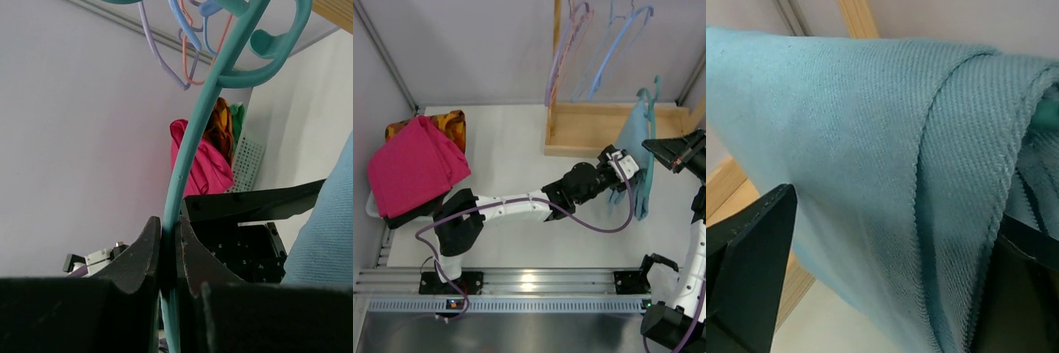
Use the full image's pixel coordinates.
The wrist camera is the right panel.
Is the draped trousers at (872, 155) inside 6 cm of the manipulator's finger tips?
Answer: yes
